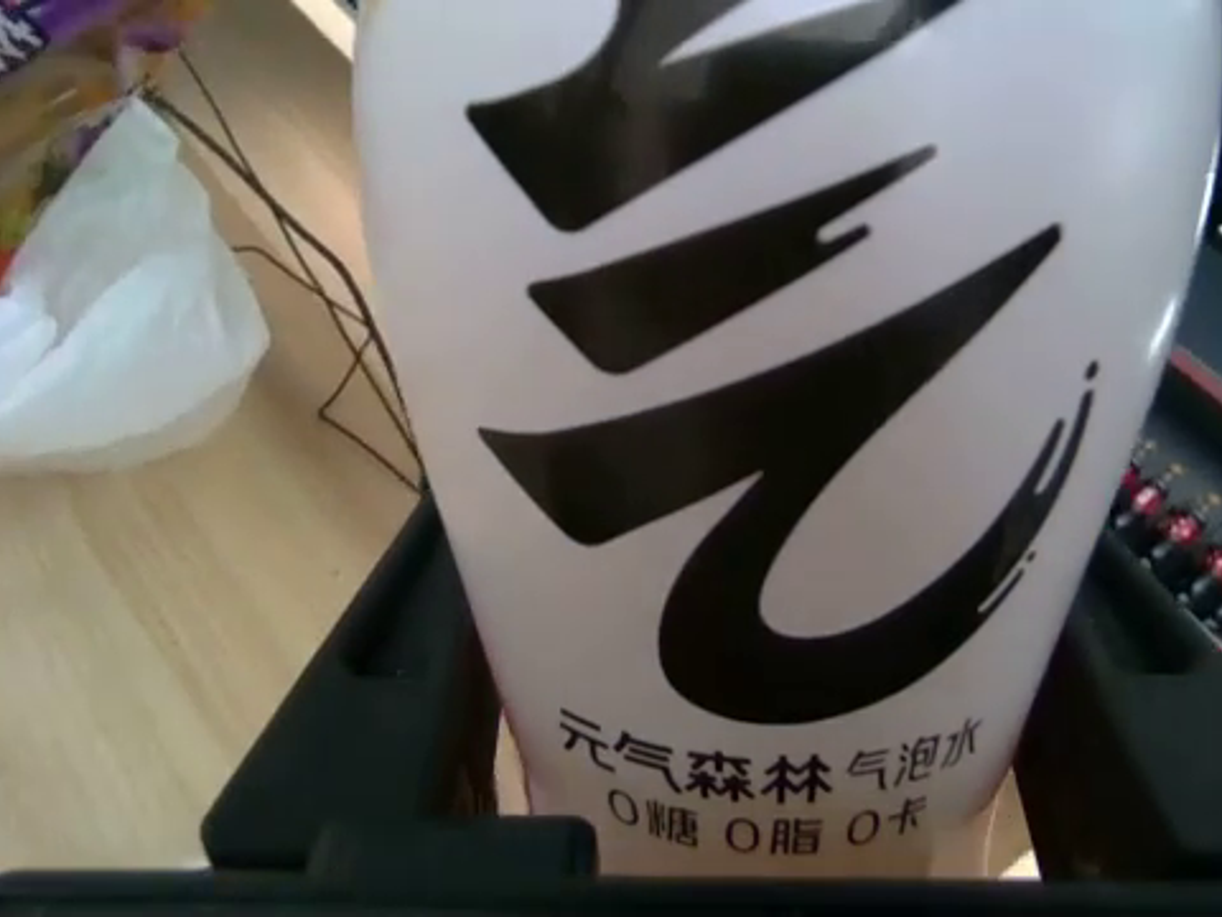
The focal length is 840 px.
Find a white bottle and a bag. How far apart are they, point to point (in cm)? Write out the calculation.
White bottle: at (780, 230), depth ~ 5.2 cm
Bag: at (80, 378), depth ~ 24.3 cm
Gap in the image plane ~ 18.3 cm
Depth gap = 24.3 - 5.2 = 19.1 cm
Straight-line distance = sqrt(gap in the image plane**2 + depth gap**2) = sqrt(18.3**2 + 19.1**2) = 26.5 cm
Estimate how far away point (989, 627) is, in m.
0.071
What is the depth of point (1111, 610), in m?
0.089
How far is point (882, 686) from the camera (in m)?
0.071
